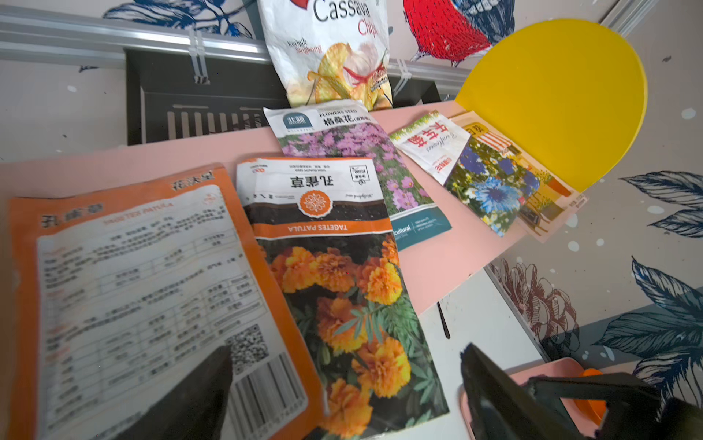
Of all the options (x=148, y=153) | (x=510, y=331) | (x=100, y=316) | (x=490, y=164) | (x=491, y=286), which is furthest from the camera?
(x=491, y=286)

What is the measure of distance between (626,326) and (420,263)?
679 millimetres

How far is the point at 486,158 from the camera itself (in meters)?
0.282

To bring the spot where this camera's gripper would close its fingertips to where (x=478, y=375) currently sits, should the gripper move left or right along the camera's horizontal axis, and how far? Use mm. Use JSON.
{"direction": "right", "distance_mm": 44}

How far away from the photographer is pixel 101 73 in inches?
11.95

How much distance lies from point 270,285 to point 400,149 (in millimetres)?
191

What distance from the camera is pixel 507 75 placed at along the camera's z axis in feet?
1.031

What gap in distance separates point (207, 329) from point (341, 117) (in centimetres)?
20.4

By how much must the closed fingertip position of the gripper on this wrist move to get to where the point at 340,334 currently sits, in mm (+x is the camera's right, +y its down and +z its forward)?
(-4, 10, 38)

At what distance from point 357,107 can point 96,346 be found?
26.1cm

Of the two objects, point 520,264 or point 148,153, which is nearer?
point 148,153

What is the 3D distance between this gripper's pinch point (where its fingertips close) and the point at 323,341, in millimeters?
39

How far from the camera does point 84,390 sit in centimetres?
10.2

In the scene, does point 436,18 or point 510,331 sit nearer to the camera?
point 436,18

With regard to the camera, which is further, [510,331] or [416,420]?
[510,331]

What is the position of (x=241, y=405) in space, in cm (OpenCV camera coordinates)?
(-4.7, 7.9, 11.0)

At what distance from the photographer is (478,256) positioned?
0.677 ft

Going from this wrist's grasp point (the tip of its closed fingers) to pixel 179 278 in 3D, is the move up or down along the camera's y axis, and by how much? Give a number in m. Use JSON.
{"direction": "up", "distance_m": 0.019}

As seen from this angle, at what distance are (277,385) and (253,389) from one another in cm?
1.1

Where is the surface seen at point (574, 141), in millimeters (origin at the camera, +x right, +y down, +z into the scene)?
(258, -78, 279)

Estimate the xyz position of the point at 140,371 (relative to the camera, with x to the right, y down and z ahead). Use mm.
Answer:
(-92, 65, 110)

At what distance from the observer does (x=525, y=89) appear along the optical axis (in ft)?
0.996

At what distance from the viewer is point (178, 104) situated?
0.973 ft

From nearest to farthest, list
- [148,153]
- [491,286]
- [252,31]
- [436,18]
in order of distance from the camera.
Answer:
[148,153] → [252,31] → [436,18] → [491,286]

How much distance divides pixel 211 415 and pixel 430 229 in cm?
17.3

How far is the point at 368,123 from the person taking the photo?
0.838 feet

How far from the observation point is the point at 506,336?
633 mm
